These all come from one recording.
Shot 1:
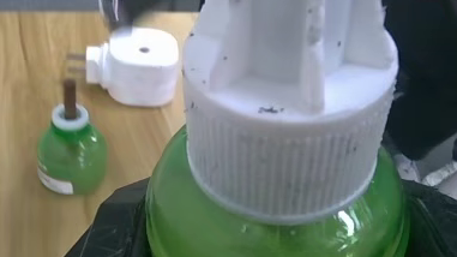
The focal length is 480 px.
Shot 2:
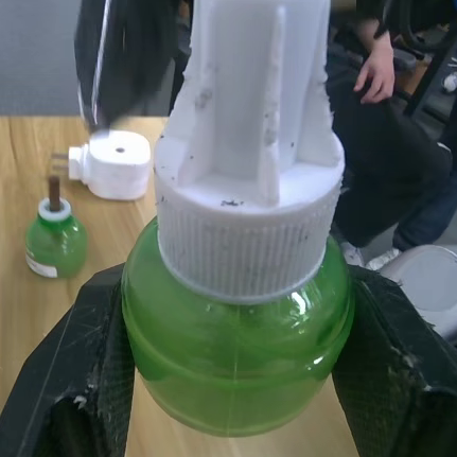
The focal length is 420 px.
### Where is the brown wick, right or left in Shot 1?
left

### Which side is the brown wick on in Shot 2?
left

